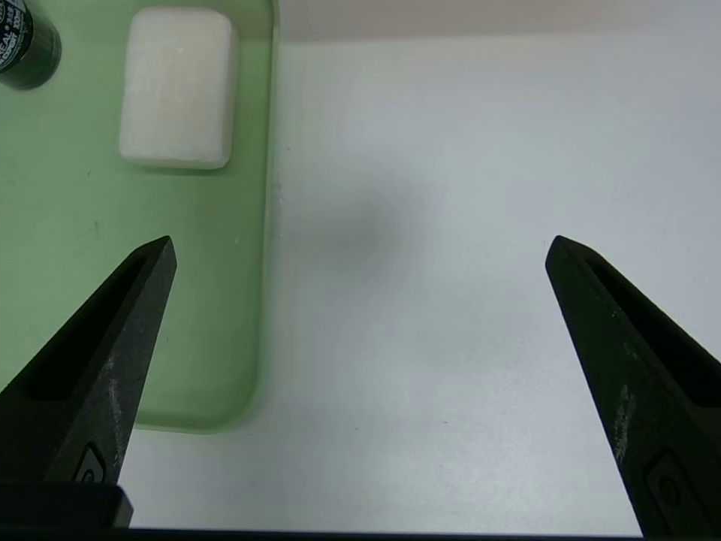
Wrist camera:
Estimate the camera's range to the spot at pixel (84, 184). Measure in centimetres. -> Looks like 28.4 centimetres.
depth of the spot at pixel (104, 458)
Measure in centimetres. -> It's about 8.1 centimetres away.
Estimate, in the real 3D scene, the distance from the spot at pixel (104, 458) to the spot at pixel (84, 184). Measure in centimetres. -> The distance is about 25.2 centimetres.
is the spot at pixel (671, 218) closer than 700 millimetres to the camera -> yes
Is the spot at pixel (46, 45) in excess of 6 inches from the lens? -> yes
